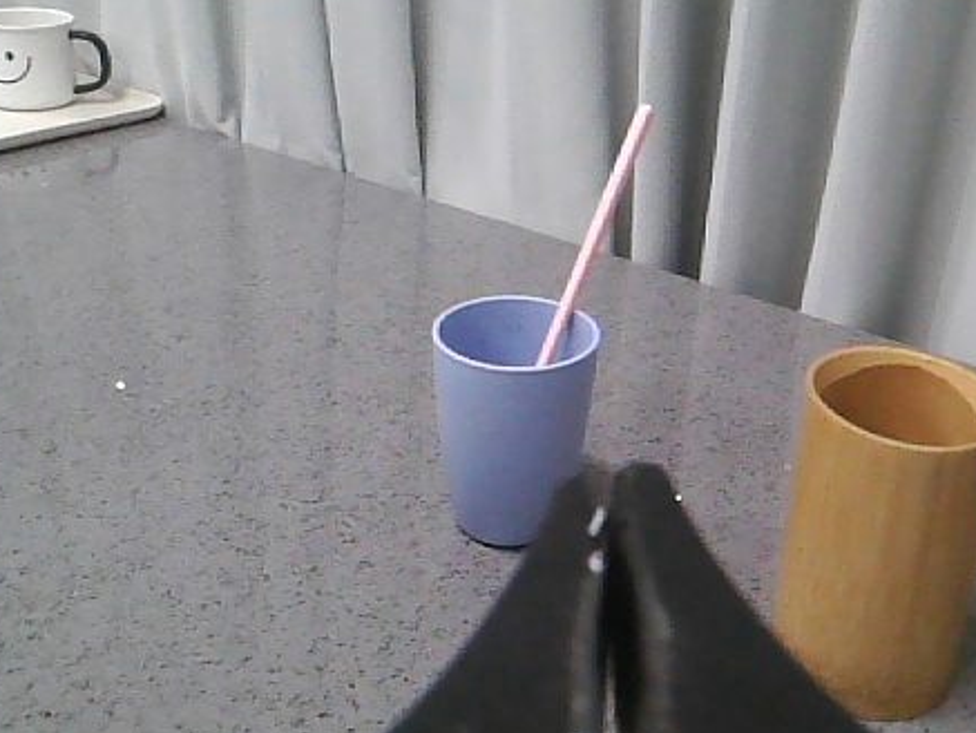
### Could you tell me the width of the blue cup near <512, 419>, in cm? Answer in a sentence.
From the image, the width of the blue cup near <512, 419> is estimated at 6.9 cm.

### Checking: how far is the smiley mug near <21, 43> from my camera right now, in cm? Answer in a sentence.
Along the camera's viewing axis, the smiley mug near <21, 43> is 108.7 cm out.

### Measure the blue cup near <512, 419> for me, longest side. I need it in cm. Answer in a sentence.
Lengthwise, the blue cup near <512, 419> comes in at around 12.1 cm.

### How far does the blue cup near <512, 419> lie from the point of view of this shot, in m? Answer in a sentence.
Measured from the camera, the blue cup near <512, 419> is 0.492 m away.

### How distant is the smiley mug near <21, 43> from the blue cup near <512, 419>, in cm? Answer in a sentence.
Measured point to point, the blue cup near <512, 419> and the smiley mug near <21, 43> are 84.4 cm apart.

